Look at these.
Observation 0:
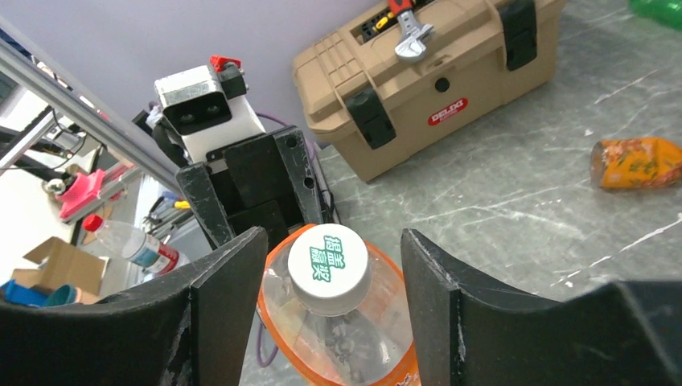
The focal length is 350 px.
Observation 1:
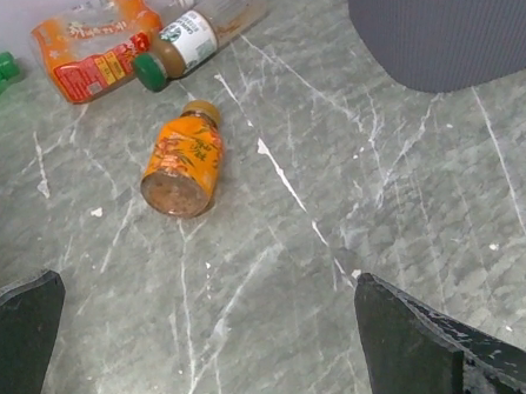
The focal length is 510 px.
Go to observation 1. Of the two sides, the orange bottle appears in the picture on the left.
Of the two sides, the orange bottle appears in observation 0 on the right.
